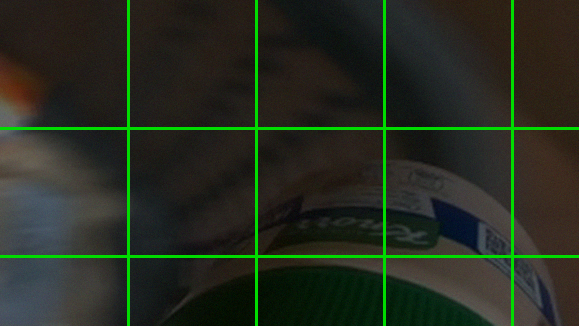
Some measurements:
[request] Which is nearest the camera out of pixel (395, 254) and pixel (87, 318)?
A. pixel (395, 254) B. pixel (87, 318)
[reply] A
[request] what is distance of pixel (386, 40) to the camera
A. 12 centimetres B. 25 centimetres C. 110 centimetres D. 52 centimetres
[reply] B
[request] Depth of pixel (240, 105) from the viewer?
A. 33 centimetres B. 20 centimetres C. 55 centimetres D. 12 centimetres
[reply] A
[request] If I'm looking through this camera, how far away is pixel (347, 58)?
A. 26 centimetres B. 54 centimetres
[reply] A
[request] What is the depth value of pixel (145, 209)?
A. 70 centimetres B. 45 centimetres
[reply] B
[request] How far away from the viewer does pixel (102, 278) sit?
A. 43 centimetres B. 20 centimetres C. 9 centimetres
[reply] A
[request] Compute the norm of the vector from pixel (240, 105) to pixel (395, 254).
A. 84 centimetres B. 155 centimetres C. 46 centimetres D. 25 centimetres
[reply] D
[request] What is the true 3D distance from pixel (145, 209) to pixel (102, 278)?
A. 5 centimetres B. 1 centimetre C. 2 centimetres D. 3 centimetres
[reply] A
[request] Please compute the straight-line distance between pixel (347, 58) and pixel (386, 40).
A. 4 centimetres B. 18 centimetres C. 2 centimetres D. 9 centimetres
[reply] C
